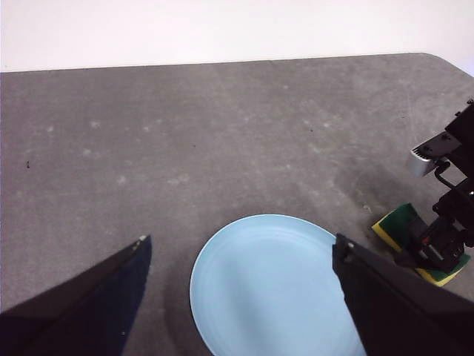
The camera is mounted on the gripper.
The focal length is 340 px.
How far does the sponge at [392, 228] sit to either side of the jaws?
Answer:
19.6 cm right
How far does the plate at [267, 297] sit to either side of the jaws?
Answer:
2.8 cm right
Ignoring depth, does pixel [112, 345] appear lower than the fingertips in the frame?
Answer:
yes
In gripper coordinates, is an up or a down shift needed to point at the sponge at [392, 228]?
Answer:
down
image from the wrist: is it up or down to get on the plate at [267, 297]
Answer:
down
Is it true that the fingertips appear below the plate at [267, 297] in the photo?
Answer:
no
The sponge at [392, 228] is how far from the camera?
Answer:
about 44.1 cm
